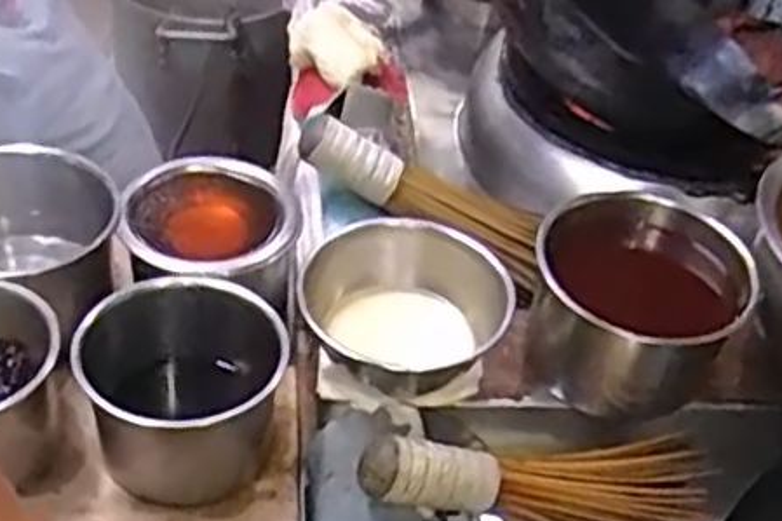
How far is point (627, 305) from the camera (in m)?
0.799
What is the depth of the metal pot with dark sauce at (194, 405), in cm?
80.4
